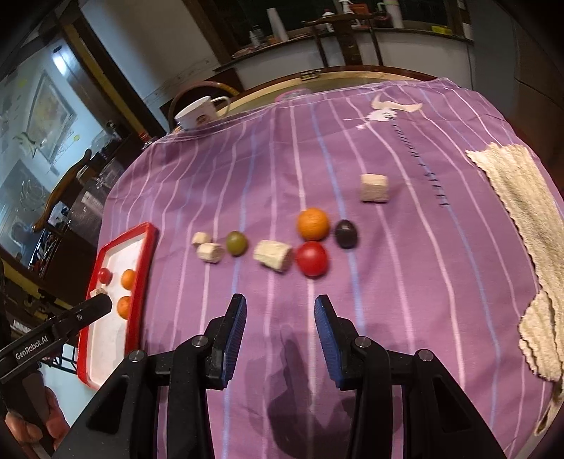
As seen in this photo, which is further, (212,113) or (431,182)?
(212,113)

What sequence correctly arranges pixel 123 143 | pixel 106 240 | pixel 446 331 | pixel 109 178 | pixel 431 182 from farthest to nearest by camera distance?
pixel 123 143 > pixel 109 178 > pixel 106 240 > pixel 431 182 > pixel 446 331

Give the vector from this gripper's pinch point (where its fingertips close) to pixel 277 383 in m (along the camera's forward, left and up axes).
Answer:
(0.031, 0.002, -0.085)

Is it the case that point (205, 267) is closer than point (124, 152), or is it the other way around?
point (205, 267)

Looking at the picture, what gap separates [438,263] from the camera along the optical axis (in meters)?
0.16

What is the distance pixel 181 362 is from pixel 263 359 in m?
0.13

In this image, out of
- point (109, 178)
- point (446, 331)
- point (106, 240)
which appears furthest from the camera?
point (109, 178)

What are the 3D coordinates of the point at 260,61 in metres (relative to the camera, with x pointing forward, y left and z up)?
(1.116, 0.129, 1.261)

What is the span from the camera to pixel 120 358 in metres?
0.23

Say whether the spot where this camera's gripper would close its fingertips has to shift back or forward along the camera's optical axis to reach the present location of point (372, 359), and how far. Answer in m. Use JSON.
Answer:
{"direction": "back", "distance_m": 0.066}

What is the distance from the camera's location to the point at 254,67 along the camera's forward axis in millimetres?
1157

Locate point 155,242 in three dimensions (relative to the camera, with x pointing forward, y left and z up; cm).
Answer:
(33.1, 21.3, 0.2)

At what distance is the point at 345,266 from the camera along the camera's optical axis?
0.659ft

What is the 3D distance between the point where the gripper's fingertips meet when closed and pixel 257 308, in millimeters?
86

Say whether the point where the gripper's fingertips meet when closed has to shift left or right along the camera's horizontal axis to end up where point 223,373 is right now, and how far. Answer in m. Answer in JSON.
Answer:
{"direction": "left", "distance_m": 0.020}

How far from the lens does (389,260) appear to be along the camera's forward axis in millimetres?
184

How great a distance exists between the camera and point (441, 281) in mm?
155

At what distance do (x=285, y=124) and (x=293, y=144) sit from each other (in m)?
0.09

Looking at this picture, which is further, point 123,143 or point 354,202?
point 123,143

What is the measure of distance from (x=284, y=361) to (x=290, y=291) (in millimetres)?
68

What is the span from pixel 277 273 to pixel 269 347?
77 millimetres

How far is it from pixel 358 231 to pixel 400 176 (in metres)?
0.09

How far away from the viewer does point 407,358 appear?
0.06 metres

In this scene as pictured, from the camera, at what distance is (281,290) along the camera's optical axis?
211mm

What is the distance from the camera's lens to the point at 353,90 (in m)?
0.39

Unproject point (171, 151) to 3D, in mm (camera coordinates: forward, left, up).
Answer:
(452, 264, 225)

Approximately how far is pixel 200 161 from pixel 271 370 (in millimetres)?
426
